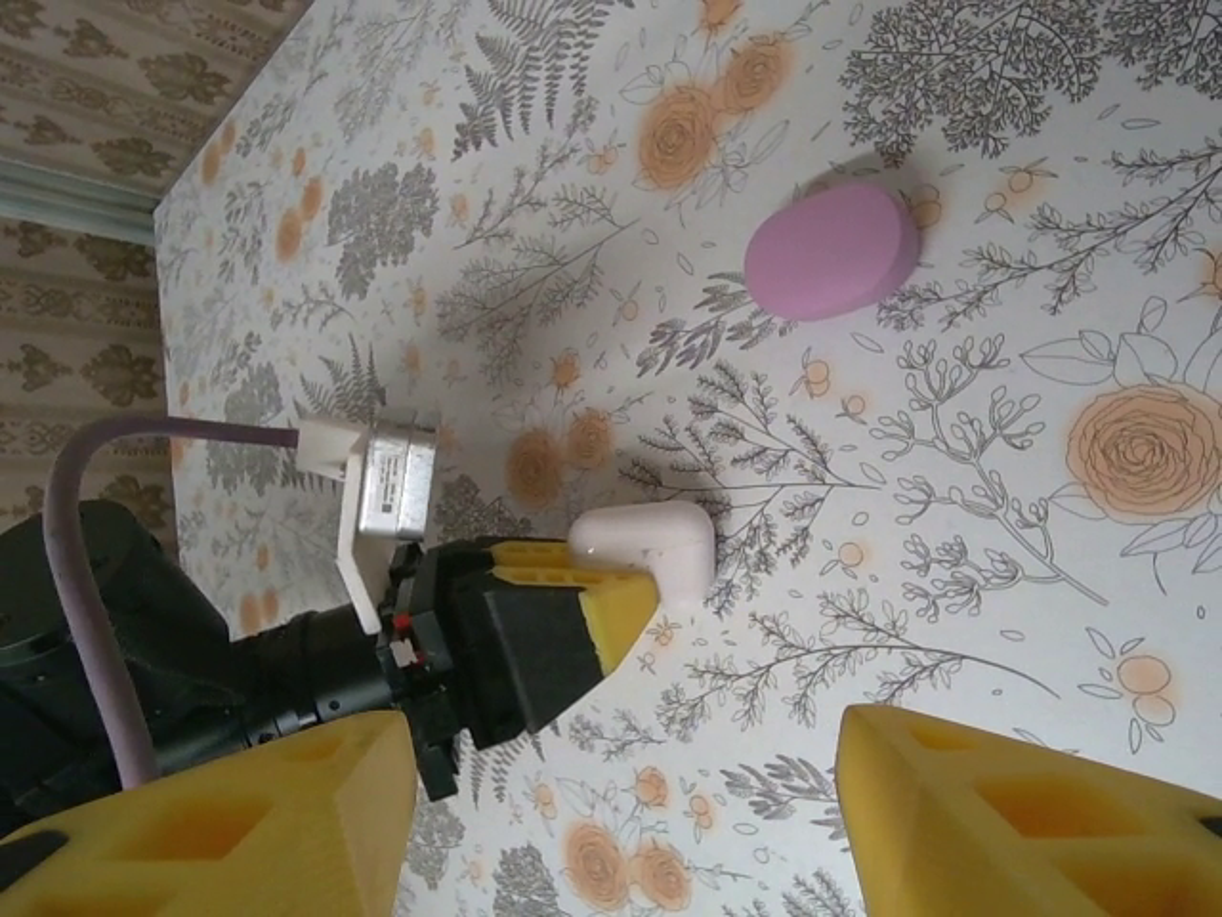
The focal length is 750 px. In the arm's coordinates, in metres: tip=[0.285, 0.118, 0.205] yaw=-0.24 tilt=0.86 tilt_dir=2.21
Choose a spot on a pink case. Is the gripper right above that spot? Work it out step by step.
Pink case: at (837, 249)
Spot straight below the gripper: (1024, 594)
Error right in the image ≈ -0.046 m
Error up in the image ≈ 0.116 m
Image right, in the arm's axes = (cos(yaw), sin(yaw)) = (cos(-0.24), sin(-0.24)) = (0.971, -0.238)
Image up, in the arm's axes = (-sin(yaw), cos(yaw)) = (0.238, 0.971)
Move = error right × image right + error up × image up = -0.046 × (0.971, -0.238) + 0.116 × (0.238, 0.971) = (-0.017, 0.124) m
Target = tip + move = (0.285, 0.118) + (-0.017, 0.124) = (0.268, 0.242) m
Distance to move = √((-0.017)² + 0.124²) = 0.125 m
Lined up (within 0.02 m)? 0.125 ≥ 0.02, so no
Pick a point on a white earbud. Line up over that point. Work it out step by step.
White earbud: at (669, 539)
Spot straight below the gripper: (1024, 594)
Error right in the image ≈ -0.119 m
Error up in the image ≈ 0.017 m
Image right, in the arm's axes = (cos(yaw), sin(yaw)) = (cos(-0.24), sin(-0.24)) = (0.971, -0.238)
Image up, in the arm's axes = (-sin(yaw), cos(yaw)) = (0.238, 0.971)
Move = error right × image right + error up × image up = -0.119 × (0.971, -0.238) + 0.017 × (0.238, 0.971) = (-0.112, 0.045) m
Target = tip + move = (0.285, 0.118) + (-0.112, 0.045) = (0.173, 0.163) m
Distance to move = √((-0.112)² + 0.045²) = 0.121 m
Already lined up (within 0.02 m)? 0.121 ≥ 0.02, so no
